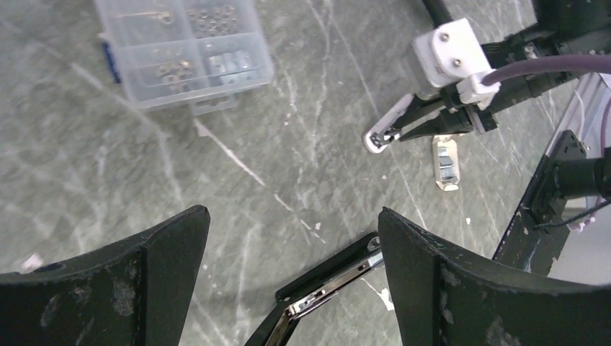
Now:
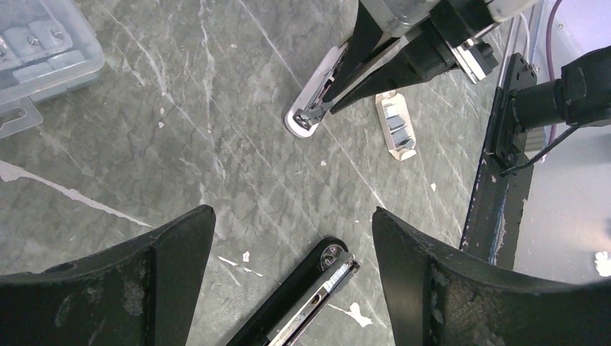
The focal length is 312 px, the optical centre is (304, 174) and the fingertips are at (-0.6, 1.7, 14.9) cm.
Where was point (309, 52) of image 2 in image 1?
[390, 97]
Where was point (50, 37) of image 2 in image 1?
[243, 61]
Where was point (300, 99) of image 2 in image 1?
[376, 125]
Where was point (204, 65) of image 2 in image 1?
[319, 92]
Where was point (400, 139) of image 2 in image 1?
[447, 174]
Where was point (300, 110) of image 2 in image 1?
[375, 133]
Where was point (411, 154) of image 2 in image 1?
[453, 188]
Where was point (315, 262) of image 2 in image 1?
[363, 245]
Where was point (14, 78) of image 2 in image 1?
[220, 80]
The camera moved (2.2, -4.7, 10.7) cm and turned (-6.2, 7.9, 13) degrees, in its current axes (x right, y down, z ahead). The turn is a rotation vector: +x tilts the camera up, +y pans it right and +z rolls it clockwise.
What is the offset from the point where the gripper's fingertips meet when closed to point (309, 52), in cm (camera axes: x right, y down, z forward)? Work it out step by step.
Match in image 1: (390, 97)
Lens distortion: small
Corrected for the turn = (390, 97) rotated by (6.2, -7.9, -13) degrees = (324, 50)
Disparity in x = 324 - 309 = 15 px
Pixels from centre = 324 - 304 = 20 px
Depth = (focal length * move right - pixels from centre * move ahead) / disparity = (312 * 2.2 - 20 * 10.7) / 15 = (686.4 - 214) / 15 = 472.4 / 15 = 31.5 cm
Right of the camera = (x - centre x) * depth / focal length = (309 - 304) * 31.5 / 312 = 0.5 cm
Down from the camera = (y - centre y) * depth / focal length = (52 - 174) * 31.5 / 312 = -12.3 cm
From the fingertips = (right, down, depth) - fingertips = (0.5, -12.3, 31.5) - (-0.6, 1.7, 14.9) = (1.1, -14.0, 16.6) cm
Between the fingers? no
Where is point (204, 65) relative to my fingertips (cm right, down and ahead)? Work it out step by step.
Match in image 1: (319, 92)
Lens distortion: small
Corrected for the turn = (319, 92) rotated by (6.2, -7.9, -13) degrees = (252, 58)
Disparity in x = 252 - 204 = 48 px
Pixels from centre = 252 - 304 = -52 px
Depth = (focal length * move right - pixels from centre * move ahead) / disparity = (312 * 2.2 - (-52) * 10.7) / 48 = (686.4 - (-556.4)) / 48 = 1242.8 / 48 = 25.9 cm
Right of the camera: about -8.4 cm
Down from the camera: about -9.1 cm
From the fingertips = (right, down, depth) - fingertips = (-8.4, -9.1, 25.9) - (-0.6, 1.7, 14.9) = (-7.8, -10.8, 11.0) cm
Between the fingers? no
